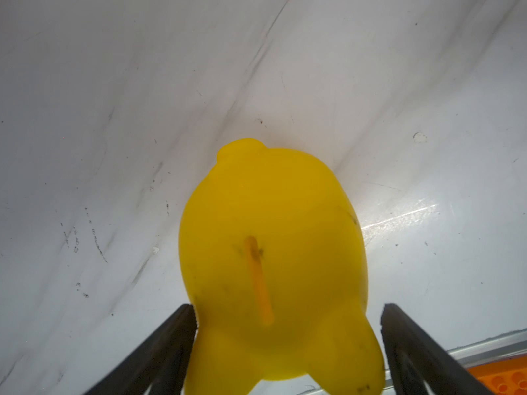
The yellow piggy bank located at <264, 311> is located 1.7 centimeters from the end effector's fingertips.
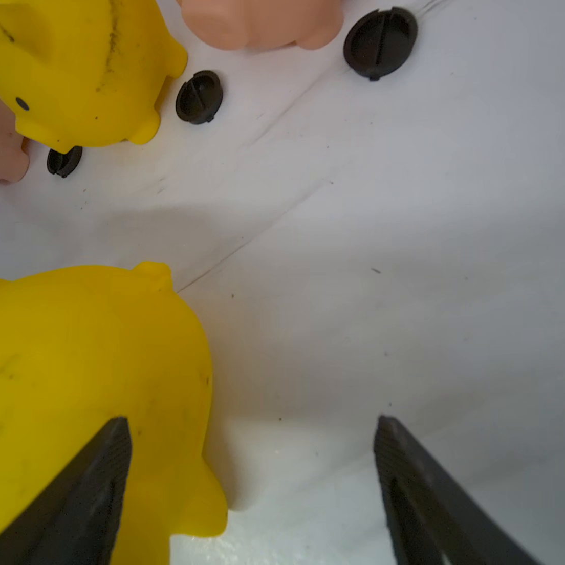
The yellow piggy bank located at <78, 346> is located 6.3 centimeters from the end effector's fingertips.
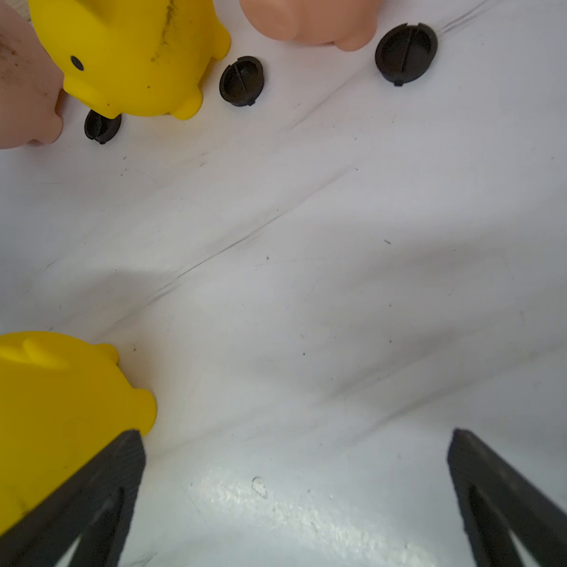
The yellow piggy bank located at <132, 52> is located 20.8 centimeters from the end effector's fingertips.
